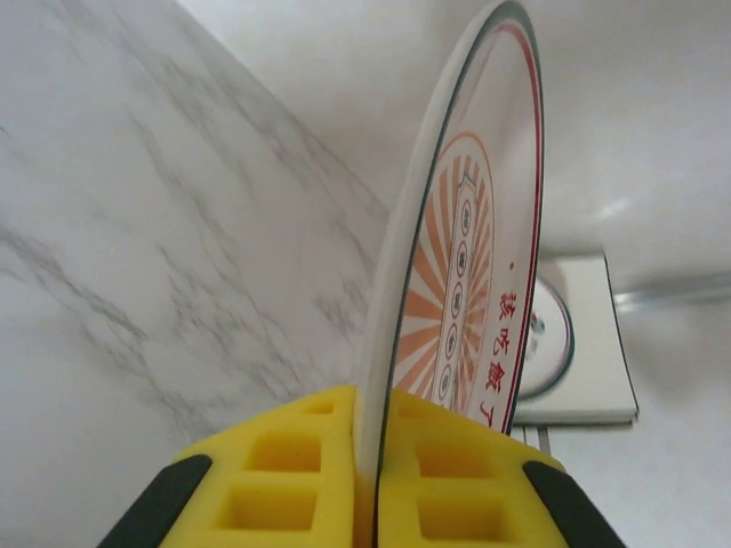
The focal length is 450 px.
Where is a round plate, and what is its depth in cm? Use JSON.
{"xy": [549, 351], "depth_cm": 58.1}
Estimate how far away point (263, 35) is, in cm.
34.3
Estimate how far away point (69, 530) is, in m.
0.20
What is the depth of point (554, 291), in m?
0.61
